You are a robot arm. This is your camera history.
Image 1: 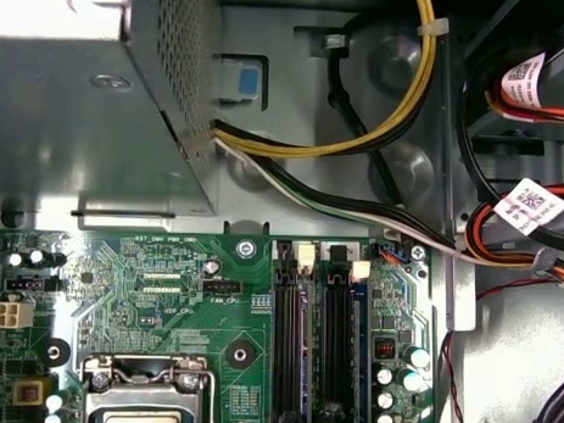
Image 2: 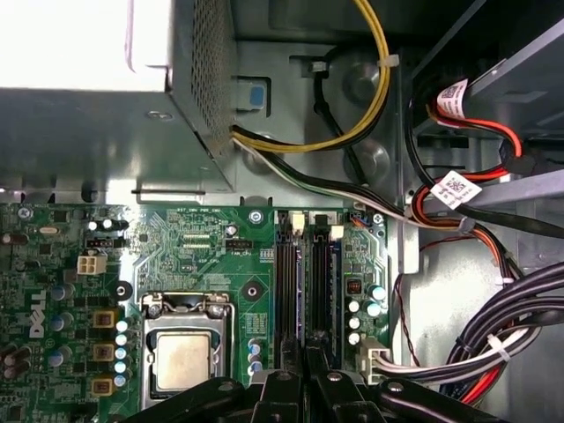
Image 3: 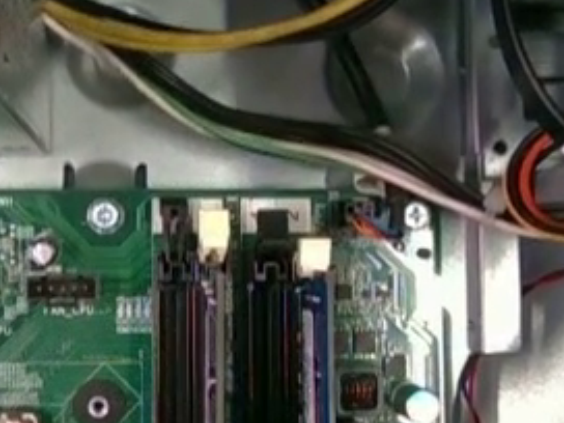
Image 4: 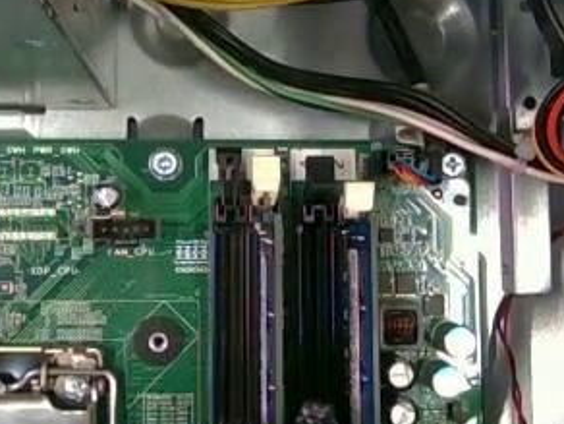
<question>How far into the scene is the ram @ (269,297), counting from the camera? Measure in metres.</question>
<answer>Roughly 0.172 metres from the viewpoint.</answer>
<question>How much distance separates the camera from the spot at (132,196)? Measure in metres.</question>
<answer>About 0.189 metres from the camera.</answer>
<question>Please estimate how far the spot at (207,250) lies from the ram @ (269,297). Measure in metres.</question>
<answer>approx 0.026 metres</answer>
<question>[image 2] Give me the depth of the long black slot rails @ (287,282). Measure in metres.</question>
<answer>Looks like 0.202 metres.</answer>
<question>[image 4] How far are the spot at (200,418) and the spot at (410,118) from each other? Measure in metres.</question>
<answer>Around 0.089 metres.</answer>
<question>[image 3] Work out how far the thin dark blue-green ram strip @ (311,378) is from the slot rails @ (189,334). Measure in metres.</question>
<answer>My estimate is 0.030 metres.</answer>
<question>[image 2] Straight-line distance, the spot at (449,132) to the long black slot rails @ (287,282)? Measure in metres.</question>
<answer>The distance is about 0.136 metres.</answer>
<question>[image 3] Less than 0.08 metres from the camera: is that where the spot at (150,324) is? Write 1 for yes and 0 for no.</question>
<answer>0</answer>
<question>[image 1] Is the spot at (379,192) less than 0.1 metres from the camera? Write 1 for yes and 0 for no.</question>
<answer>0</answer>
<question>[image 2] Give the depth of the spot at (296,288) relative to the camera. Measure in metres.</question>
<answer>Roughly 0.200 metres from the viewpoint.</answer>
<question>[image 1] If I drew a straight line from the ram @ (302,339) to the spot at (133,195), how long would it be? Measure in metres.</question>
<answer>About 0.086 metres apart.</answer>
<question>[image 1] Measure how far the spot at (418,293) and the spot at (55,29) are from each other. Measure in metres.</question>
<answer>Best guess: 0.174 metres.</answer>
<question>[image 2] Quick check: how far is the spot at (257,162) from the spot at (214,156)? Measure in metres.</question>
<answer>I get 0.092 metres.</answer>
